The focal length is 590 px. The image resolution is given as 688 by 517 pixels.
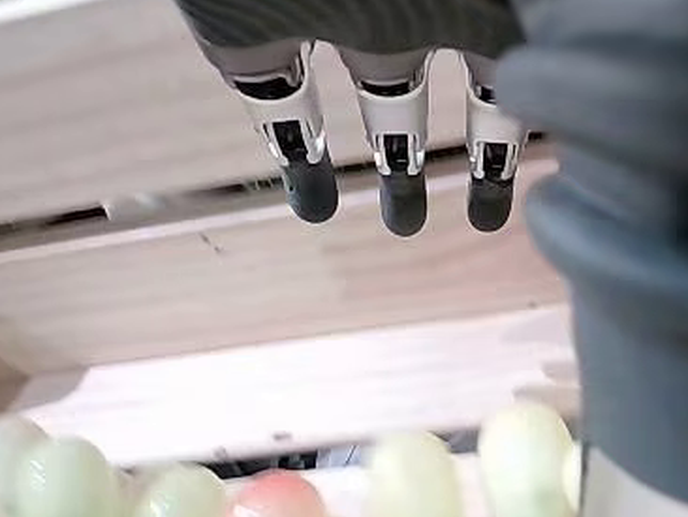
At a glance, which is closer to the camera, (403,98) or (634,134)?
(634,134)

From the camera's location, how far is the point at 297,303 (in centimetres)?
29.6

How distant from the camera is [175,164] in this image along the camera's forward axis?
276mm

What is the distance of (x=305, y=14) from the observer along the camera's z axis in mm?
83

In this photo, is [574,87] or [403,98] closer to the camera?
[574,87]

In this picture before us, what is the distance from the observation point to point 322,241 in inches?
11.06

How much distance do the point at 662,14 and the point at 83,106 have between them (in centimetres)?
25.7

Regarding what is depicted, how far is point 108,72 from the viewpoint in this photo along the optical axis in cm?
25.5

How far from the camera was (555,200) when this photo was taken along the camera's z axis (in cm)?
6.0

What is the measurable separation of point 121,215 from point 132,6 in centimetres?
9.2

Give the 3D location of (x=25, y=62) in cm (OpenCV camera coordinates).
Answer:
(-11.5, -7.0, 25.7)

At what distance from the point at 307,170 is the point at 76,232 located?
0.570 ft

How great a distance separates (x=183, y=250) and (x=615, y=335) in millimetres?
261

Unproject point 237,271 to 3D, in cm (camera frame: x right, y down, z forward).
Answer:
(-4.9, 0.7, 29.6)

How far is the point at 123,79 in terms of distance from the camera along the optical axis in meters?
0.256

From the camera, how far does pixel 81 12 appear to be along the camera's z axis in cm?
24.2

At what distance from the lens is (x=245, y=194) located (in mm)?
279

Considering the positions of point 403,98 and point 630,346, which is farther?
point 403,98

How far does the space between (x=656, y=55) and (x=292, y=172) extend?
0.431 feet

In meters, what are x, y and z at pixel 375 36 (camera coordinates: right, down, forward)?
(0.005, -0.029, 0.084)
